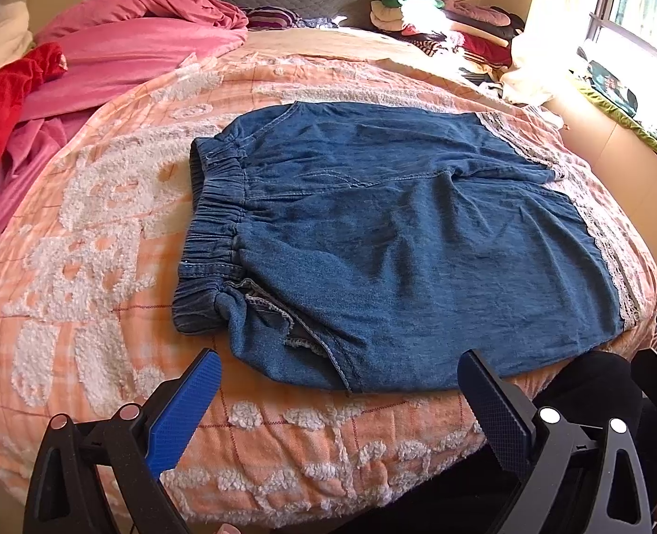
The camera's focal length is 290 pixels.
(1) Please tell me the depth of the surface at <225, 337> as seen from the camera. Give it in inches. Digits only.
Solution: 6.4
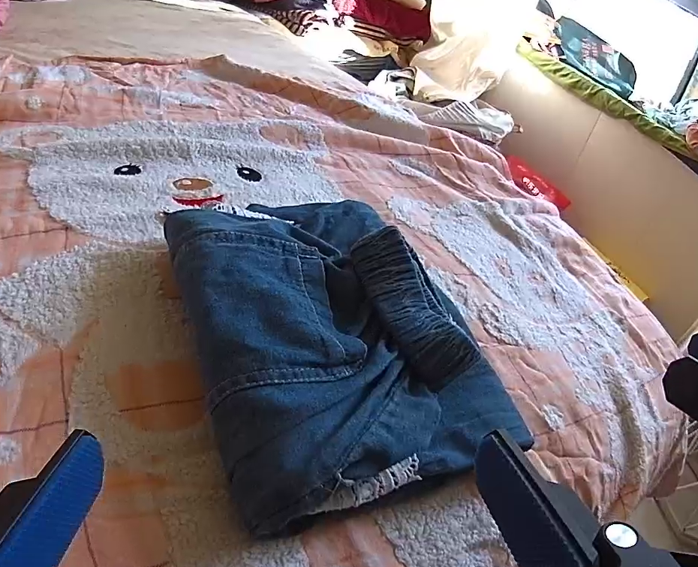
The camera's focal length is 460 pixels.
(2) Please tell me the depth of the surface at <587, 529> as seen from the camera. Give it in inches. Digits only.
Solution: 2.7
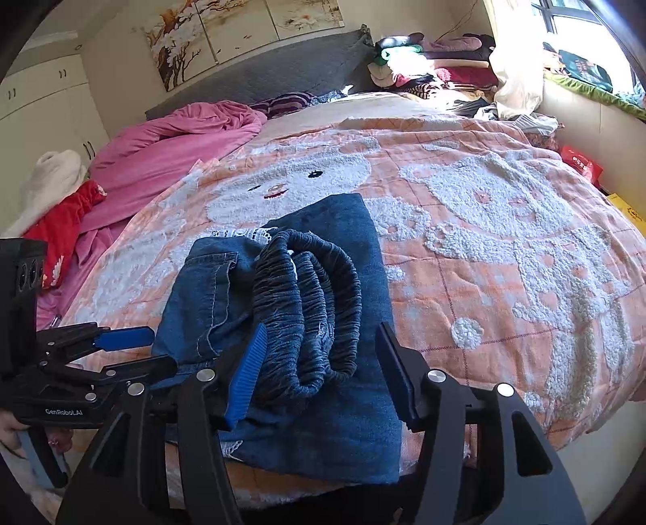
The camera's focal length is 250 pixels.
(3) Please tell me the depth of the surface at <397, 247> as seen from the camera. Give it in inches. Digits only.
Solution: 8.3
